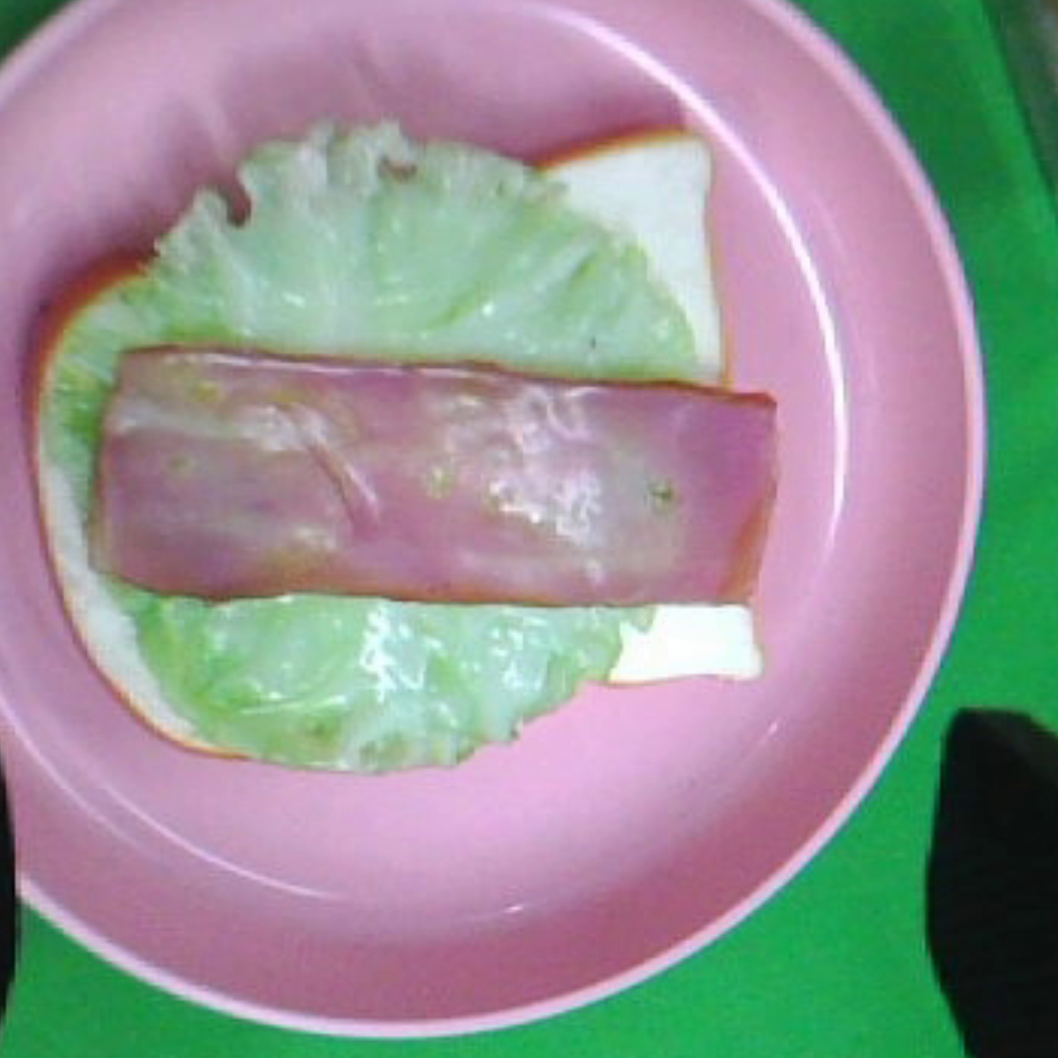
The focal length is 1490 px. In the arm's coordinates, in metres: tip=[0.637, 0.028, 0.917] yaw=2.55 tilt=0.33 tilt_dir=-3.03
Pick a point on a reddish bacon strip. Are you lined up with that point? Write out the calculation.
Reddish bacon strip: at (255, 476)
Going straight down, the gripper lands at: (243, 490)
Offset right in the picture ≈ 0.002 m
Offset up in the picture ≈ 0.003 m
Picture right, in the arm's axes = (cos(yaw), sin(yaw)) = (cos(2.55), sin(2.55)) = (-0.830, 0.558)
Picture up, in the arm's axes = (-sin(yaw), cos(yaw)) = (-0.558, -0.830)
Move = offset right × picture right + offset up × picture up = 0.002 × (-0.830, 0.558) + 0.003 × (-0.558, -0.830) = (-0.003, -0.001) m
New position = tip + move = (0.637, 0.028) + (-0.003, -0.001) = (0.634, 0.027) m
Length of the move = √((-0.003)² + (-0.001)²) = 0.003 m
Lined up (within 0.02 m)? 0.003 < 0.02, so yes
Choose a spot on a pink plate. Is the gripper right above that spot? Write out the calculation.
Pink plate: at (497, 890)
Going straight down, the gripper lands at: (243, 490)
Offset right in the picture ≈ 0.053 m
Offset up in the picture ≈ -0.088 m
Picture right, in the arm's axes = (cos(yaw), sin(yaw)) = (cos(2.55), sin(2.55)) = (-0.830, 0.558)
Picture up, in the arm's axes = (-sin(yaw), cos(yaw)) = (-0.558, -0.830)
Move = offset right × picture right + offset up × picture up = 0.053 × (-0.830, 0.558) + (-0.088) × (-0.558, -0.830) = (0.005, 0.103) m
New position = tip + move = (0.637, 0.028) + (0.005, 0.103) = (0.642, 0.131) m
Length of the move = √(0.005² + 0.103²) = 0.103 m
Lined up (within 0.02 m)? 0.103 ≥ 0.02, so no
